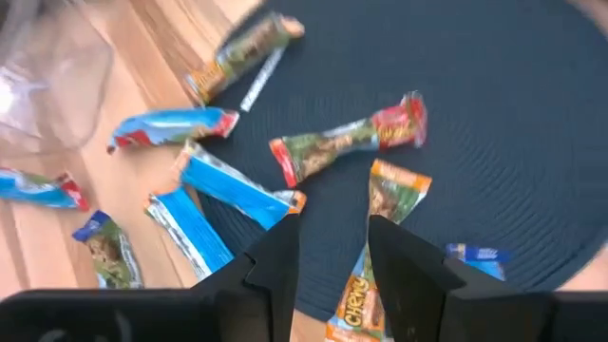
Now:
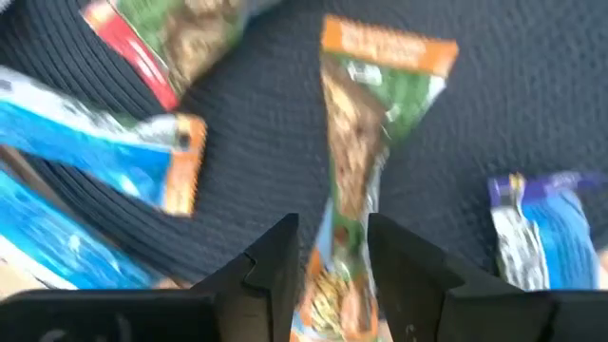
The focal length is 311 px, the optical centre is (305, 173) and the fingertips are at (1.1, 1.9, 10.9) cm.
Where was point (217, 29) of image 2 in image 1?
[325, 156]
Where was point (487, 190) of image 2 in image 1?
[446, 250]
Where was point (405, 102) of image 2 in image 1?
[405, 201]
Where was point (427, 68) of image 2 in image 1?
[416, 187]
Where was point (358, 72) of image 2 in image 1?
[385, 184]
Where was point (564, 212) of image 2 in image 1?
[492, 271]
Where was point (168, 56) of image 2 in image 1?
[301, 164]
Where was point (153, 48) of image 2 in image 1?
[294, 160]
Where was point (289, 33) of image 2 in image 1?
[356, 166]
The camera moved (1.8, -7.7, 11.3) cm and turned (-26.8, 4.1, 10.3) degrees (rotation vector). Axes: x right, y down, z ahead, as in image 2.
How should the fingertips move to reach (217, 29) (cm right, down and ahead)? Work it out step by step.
Match in image 1: (325, 156)
Lens distortion: small
With the camera's turn undone = (325, 156) rotated by (26.8, -4.1, -10.3) degrees = (285, -7)
Shift in x = 285 − 217 = 68 px
Pixels from centre = 285 − 305 = -20 px
Depth = (focal length × move right − pixels from centre × move ahead) / shift = (311 × 1.8 − (-20) × 11.3) / 68 = (559.8 − (-226)) / 68 = 785.8 / 68 = 11.6 cm
Right of the camera = (x − centre x) × depth / focal length = (217 − 305) × 11.6 / 311 = -3.3 cm
Down from the camera = (y − centre y) × depth / focal length = (29 − 173) × 11.6 / 311 = -5.4 cm
Offset = (right, down, depth) − fingertips = (-3.3, -5.4, 11.6) − (1.1, 1.9, 10.9) = (-4.4, -7.3, 0.7) cm
Is that point where the fingertips would close? no
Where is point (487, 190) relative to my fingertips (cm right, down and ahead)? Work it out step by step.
Match in image 1: (446, 250)
Lens distortion: small
With the camera's turn undone = (446, 250) rotated by (26.8, -4.1, -10.3) degrees = (420, 78)
Shift in y = 78 − 190 = -112 px
Pixels from centre = 78 − 173 = -95 px
Depth = (focal length × move down − pixels from centre × move ahead) / shift = (311 × (-7.7) − (-95) × 11.3) / (-112) = (-2394.7 − (-1073.5)) / (-112) = -1321.2 / (-112) = 11.8 cm
Right of the camera = (x − centre x) × depth / focal length = (487 − 305) × 11.8 / 311 = 6.9 cm
Down from the camera = (y − centre y) × depth / focal length = (190 − 173) × 11.8 / 311 = 0.6 cm
Offset = (right, down, depth) − fingertips = (6.9, 0.6, 11.8) − (1.1, 1.9, 10.9) = (5.8, -1.3, 0.9) cm
Is that point where the fingertips would close? no
